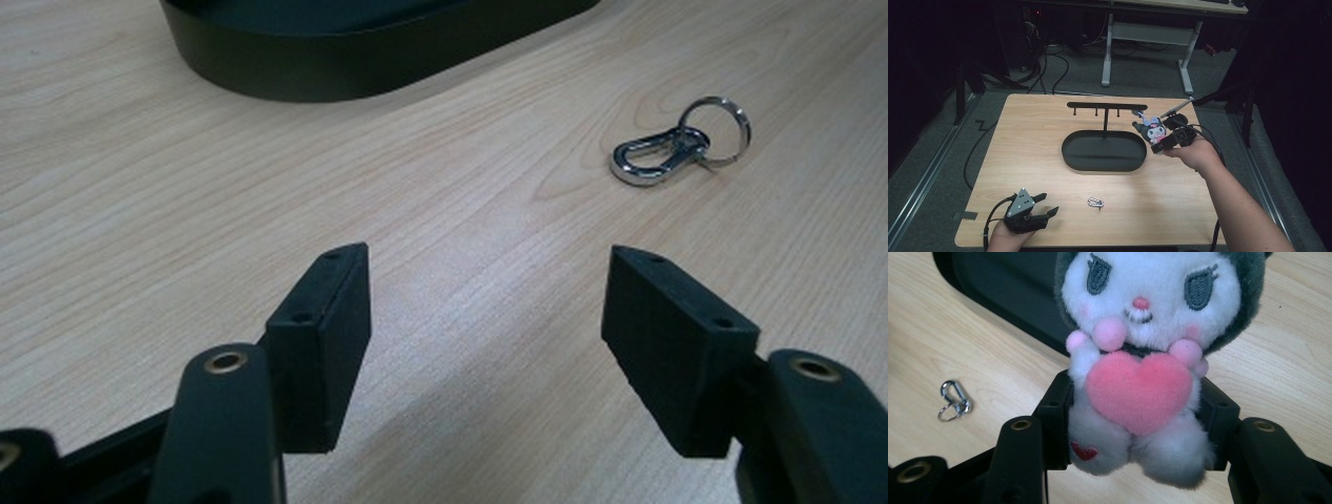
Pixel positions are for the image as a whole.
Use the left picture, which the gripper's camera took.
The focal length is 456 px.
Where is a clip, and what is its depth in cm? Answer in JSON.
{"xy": [676, 154], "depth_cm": 19.0}
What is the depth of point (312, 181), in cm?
17.7
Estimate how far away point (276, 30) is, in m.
0.244
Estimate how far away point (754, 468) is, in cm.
6.2
